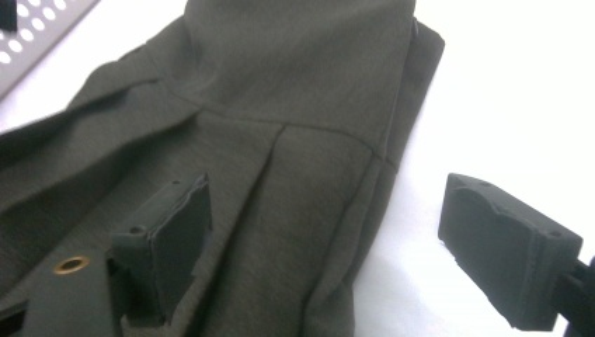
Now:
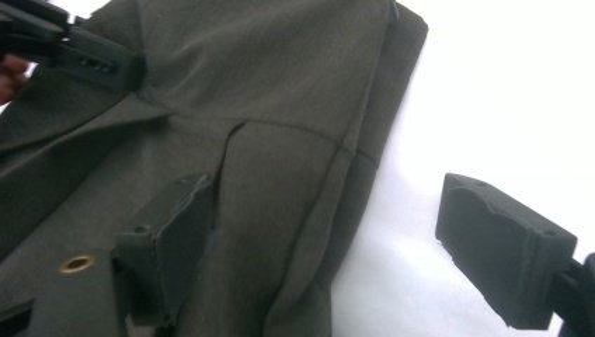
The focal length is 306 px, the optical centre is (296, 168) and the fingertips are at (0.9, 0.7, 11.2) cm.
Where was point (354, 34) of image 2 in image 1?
[383, 48]
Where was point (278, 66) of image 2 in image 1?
[310, 72]
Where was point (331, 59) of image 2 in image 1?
[363, 70]
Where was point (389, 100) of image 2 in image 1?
[406, 109]
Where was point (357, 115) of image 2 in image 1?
[388, 125]
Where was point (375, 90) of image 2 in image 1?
[398, 101]
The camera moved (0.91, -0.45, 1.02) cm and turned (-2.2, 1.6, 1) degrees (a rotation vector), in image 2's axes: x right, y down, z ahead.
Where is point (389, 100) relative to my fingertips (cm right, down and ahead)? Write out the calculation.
Match in image 1: (406, 109)
Lens distortion: small
Without the rotation = (406, 109) rotated by (2.2, -1.6, -1) degrees = (396, 96)
Disparity in x = 396 - 389 = 7 px, too small to triangulate
Depth ≈ 18.8 cm
Right of the camera = (x - centre x) · depth / focal length = (389 - 296) · 18.8 / 306 = 5.7 cm
Down from the camera = (y - centre y) · depth / focal length = (100 - 168) · 18.8 / 306 = -4.2 cm
From the fingertips = (right, down, depth) - fingertips = (5.7, -4.2, 18.8) - (0.9, 0.7, 11.2) = (4.8, -4.9, 7.6) cm
If I closed now, would that point be between the fingertips? no
